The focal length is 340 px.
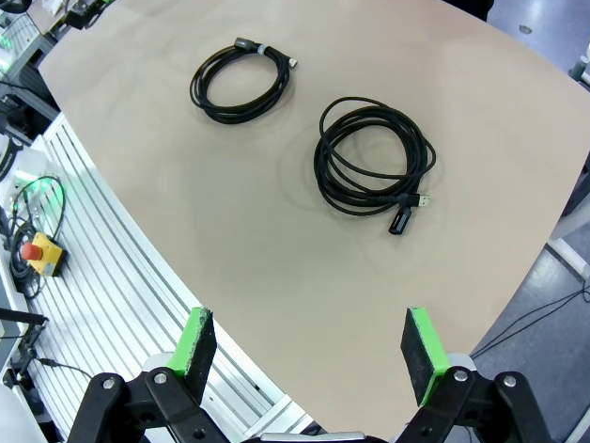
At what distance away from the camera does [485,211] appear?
13.78 inches

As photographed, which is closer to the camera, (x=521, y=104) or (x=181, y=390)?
(x=181, y=390)

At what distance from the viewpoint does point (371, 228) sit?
1.233ft

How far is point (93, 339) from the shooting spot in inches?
23.02

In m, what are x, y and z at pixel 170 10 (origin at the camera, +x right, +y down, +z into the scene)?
(-0.271, -0.459, 0.607)

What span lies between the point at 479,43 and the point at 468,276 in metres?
0.351

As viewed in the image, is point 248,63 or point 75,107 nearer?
point 248,63

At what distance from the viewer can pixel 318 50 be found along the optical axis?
470 millimetres

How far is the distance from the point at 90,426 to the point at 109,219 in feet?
2.235

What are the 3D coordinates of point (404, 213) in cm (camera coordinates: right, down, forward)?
(11.9, -0.8, 35.7)

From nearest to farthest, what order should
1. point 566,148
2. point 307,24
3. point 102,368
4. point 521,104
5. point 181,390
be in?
point 181,390, point 566,148, point 521,104, point 307,24, point 102,368

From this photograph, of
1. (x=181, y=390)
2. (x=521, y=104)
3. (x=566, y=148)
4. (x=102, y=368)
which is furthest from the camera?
(x=102, y=368)

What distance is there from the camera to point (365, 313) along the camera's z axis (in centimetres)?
35.0

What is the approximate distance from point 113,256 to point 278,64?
0.487m

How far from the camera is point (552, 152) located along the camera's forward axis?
1.136ft

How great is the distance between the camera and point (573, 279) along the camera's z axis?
3.308 feet

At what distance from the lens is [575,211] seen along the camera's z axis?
33.44 inches

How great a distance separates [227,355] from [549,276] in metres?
1.213

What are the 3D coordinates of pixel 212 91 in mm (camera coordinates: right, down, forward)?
(-127, -201, 491)

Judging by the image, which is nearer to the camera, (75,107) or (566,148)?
(566,148)

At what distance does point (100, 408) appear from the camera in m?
0.075

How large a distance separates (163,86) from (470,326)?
58.0cm

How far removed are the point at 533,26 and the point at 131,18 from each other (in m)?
1.995
